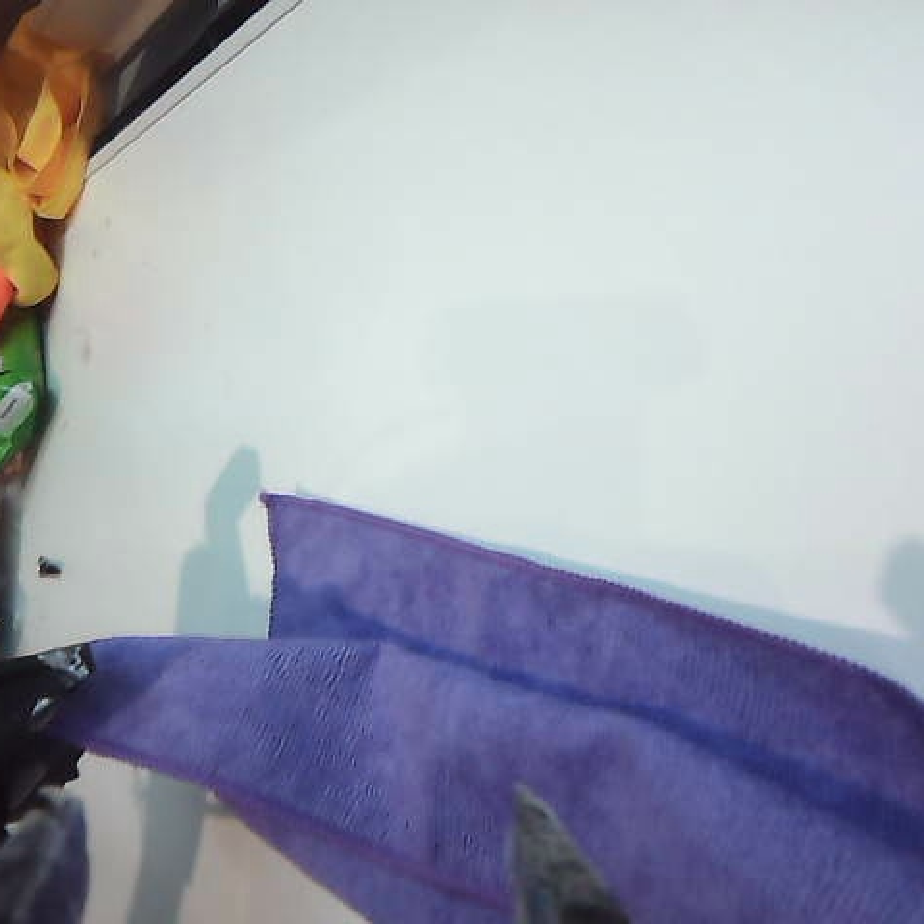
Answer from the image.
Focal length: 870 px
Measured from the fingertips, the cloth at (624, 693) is 155mm away.
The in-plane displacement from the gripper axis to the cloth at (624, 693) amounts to 70mm right and 92mm down.
